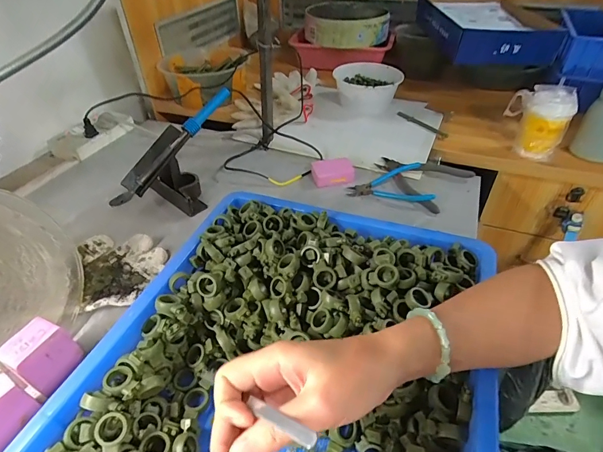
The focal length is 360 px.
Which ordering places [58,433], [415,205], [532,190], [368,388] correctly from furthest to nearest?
[532,190] > [415,205] > [58,433] > [368,388]

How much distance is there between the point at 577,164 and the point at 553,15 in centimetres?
52.8

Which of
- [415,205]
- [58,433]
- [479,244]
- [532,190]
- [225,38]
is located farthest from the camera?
[225,38]

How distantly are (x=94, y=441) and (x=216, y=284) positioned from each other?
0.571ft

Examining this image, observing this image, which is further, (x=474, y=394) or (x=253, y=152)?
(x=253, y=152)

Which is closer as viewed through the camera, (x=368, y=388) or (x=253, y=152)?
(x=368, y=388)

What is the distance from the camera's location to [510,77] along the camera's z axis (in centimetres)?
94.6

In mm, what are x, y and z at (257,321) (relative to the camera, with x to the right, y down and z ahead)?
(-49, 106, 406)

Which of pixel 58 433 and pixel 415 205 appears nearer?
pixel 58 433

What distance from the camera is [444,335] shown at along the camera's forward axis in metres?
0.278

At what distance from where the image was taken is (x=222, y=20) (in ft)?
3.967

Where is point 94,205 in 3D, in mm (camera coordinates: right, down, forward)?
(-378, -37, 666)

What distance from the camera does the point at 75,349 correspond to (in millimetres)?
418

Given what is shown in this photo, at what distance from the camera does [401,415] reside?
1.116 ft

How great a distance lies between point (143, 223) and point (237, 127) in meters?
0.343

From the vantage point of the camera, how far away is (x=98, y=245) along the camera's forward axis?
1.895ft

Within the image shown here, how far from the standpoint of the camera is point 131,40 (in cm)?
90.6

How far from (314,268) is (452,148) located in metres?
0.515

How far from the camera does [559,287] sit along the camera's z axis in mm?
325

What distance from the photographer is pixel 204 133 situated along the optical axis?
0.850 m

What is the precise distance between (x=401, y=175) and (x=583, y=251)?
0.412 meters

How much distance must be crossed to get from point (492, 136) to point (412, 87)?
1.023 ft

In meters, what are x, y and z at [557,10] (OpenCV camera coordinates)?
(0.669, -0.564, 0.952)
